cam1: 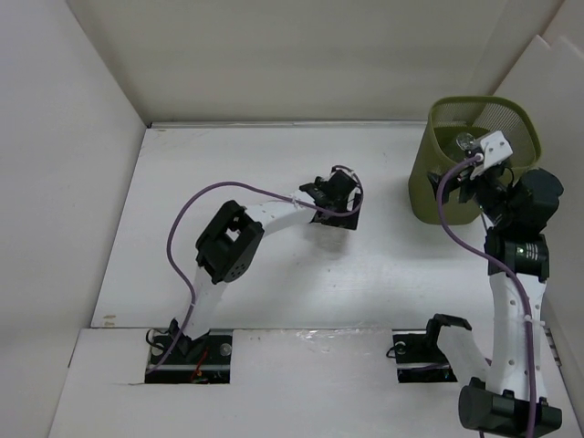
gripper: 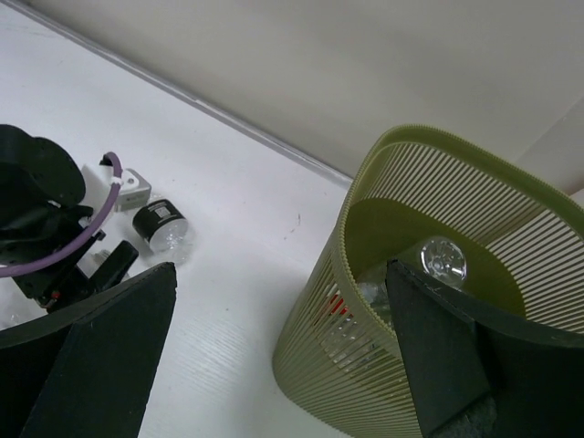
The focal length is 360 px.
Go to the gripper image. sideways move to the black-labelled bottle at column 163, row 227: 16.7 cm to the left
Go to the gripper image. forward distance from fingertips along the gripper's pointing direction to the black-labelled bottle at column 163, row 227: 22.0 cm
